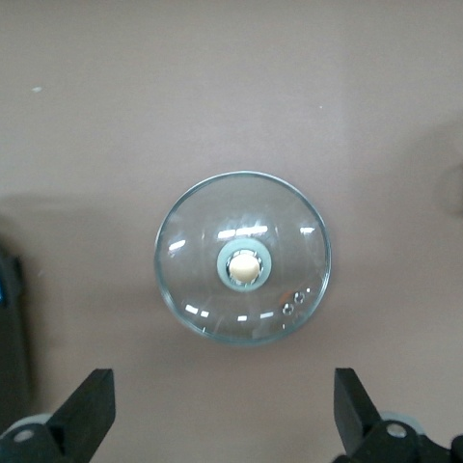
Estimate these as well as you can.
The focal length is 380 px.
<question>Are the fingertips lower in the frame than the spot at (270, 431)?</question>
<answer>no</answer>
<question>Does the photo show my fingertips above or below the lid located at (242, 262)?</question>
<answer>below</answer>
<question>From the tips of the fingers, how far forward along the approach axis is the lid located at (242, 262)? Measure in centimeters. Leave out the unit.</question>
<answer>29.5</answer>
